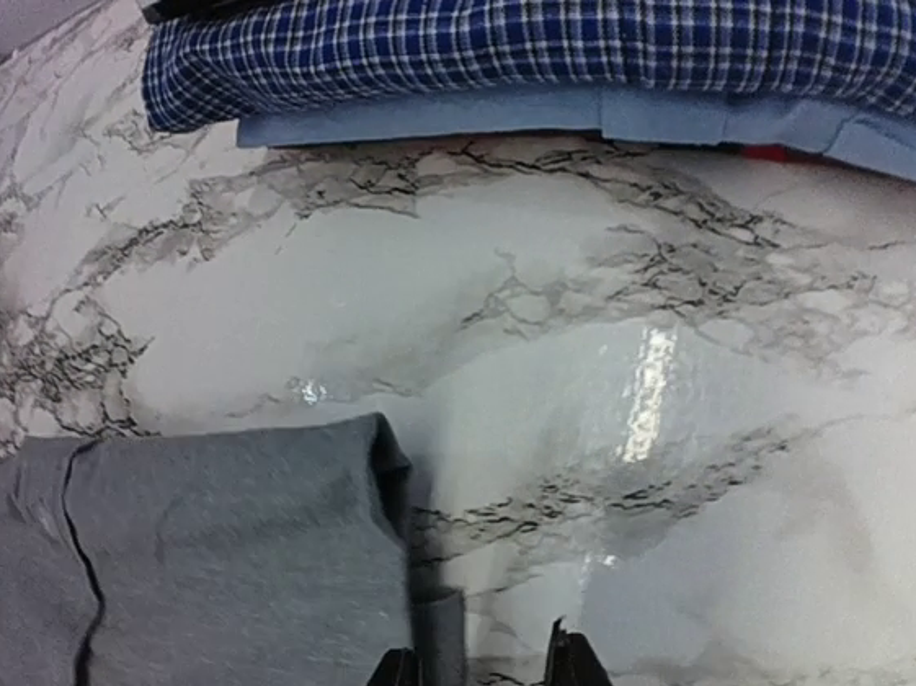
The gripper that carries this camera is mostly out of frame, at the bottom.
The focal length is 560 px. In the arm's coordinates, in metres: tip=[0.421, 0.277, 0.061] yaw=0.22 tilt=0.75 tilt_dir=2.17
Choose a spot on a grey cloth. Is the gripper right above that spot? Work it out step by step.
Grey cloth: pixel (180, 608)
Spot straight below the gripper: (527, 626)
Gap right in the image: about -0.101 m
Gap up in the image: about -0.001 m
Image right, in the arm's axes = (cos(yaw), sin(yaw)) = (cos(0.22), sin(0.22)) = (0.976, 0.218)
Image up, in the arm's axes = (-sin(yaw), cos(yaw)) = (-0.218, 0.976)
Move = gap right * image right + gap up * image up = -0.101 * (0.976, 0.218) + (-0.001) * (-0.218, 0.976) = (-0.098, -0.023) m
Target = tip + move = (0.421, 0.277) + (-0.098, -0.023) = (0.323, 0.254) m
Distance to move = sqrt((-0.098)^2 + (-0.023)^2) = 0.101 m
Lined up (within 0.02 m)? 0.101 >= 0.02, so no
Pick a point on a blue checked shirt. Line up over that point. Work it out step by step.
Blue checked shirt: pixel (340, 66)
Spot straight below the gripper: (527, 626)
Gap right in the image: about -0.022 m
Gap up in the image: about 0.126 m
Image right, in the arm's axes = (cos(yaw), sin(yaw)) = (cos(0.22), sin(0.22)) = (0.976, 0.218)
Image up, in the arm's axes = (-sin(yaw), cos(yaw)) = (-0.218, 0.976)
Move = gap right * image right + gap up * image up = -0.022 * (0.976, 0.218) + 0.126 * (-0.218, 0.976) = (-0.049, 0.118) m
Target = tip + move = (0.421, 0.277) + (-0.049, 0.118) = (0.372, 0.395) m
Distance to move = sqrt((-0.049)^2 + 0.118^2) = 0.128 m
Already lined up (within 0.02 m)? 0.128 >= 0.02, so no
